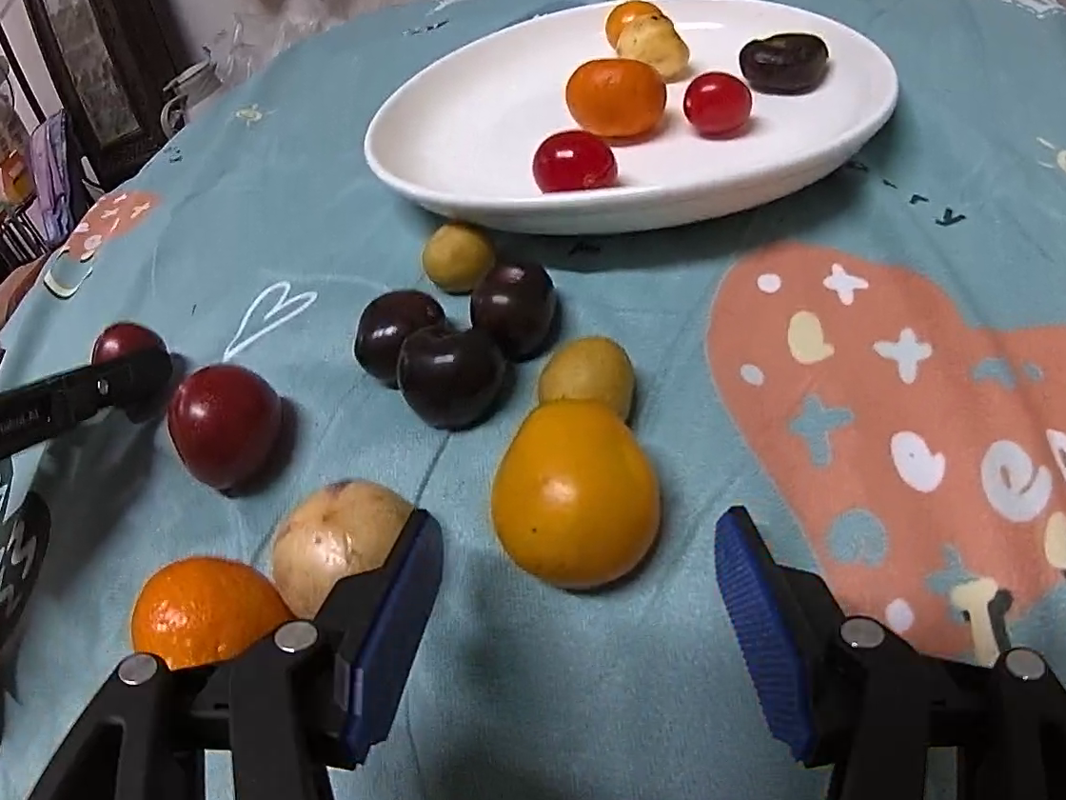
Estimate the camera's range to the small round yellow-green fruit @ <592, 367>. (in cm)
Somewhere near 15.0 centimetres.

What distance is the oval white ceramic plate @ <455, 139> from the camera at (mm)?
Approximately 289 millimetres.

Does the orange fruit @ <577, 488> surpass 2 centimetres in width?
Yes.

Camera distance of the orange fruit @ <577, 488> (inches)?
4.6 inches, roughly.

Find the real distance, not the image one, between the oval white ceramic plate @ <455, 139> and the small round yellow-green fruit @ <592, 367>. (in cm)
They're about 19.8 centimetres apart.

